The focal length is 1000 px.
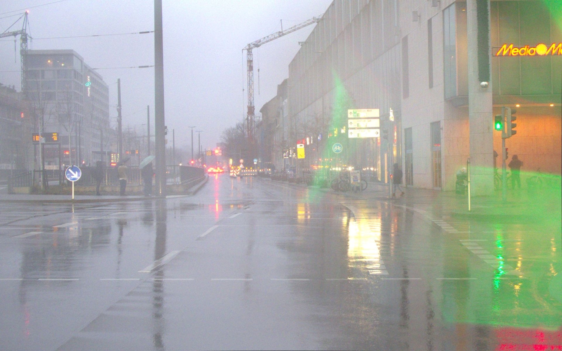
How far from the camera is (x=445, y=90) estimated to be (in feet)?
171

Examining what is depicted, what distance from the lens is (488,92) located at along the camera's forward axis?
4457cm

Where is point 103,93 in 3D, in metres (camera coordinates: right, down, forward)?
(-6.85, -3.04, 39.03)

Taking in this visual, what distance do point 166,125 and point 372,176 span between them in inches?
607

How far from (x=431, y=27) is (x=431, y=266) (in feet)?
42.9

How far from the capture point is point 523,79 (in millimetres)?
47926

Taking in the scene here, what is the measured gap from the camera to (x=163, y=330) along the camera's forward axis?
348 inches

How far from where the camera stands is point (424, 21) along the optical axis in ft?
187

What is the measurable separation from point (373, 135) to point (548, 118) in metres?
10.0

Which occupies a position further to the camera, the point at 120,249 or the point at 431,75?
the point at 431,75

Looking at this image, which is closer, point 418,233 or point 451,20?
point 451,20

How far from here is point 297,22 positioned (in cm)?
5594

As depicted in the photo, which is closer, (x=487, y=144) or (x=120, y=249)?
(x=120, y=249)

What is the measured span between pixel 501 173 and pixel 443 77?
9468 mm

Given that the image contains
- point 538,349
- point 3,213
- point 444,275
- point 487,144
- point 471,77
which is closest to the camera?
point 538,349

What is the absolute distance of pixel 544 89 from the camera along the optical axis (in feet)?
157

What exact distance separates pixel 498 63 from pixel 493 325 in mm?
11518

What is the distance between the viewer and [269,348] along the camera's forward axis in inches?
323

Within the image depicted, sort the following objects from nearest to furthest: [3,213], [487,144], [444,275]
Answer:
[3,213], [487,144], [444,275]

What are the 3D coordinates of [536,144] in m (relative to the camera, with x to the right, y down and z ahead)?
(12.97, -1.36, 50.59)

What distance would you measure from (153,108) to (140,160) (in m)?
2.08

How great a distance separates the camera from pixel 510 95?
1894 inches

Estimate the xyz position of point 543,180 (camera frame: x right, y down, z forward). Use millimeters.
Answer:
(13303, 413, 50460)
